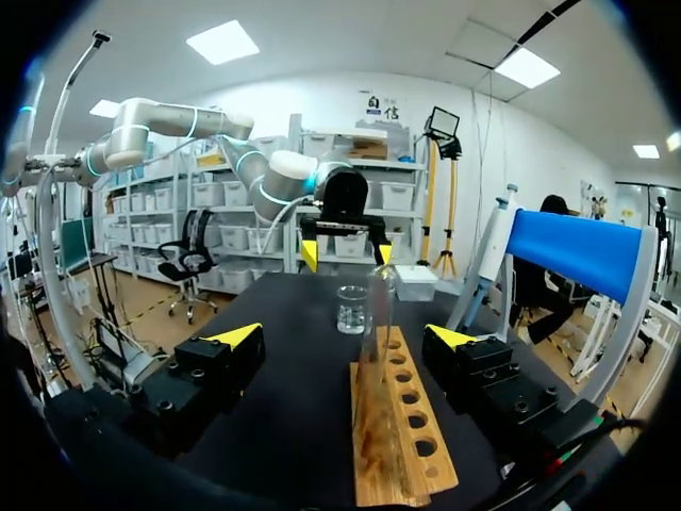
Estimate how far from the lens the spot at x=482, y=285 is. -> About 28.0 centimetres
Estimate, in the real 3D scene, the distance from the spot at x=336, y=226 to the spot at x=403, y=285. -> About 31.2 centimetres
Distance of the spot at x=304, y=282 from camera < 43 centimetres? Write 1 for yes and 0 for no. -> 0
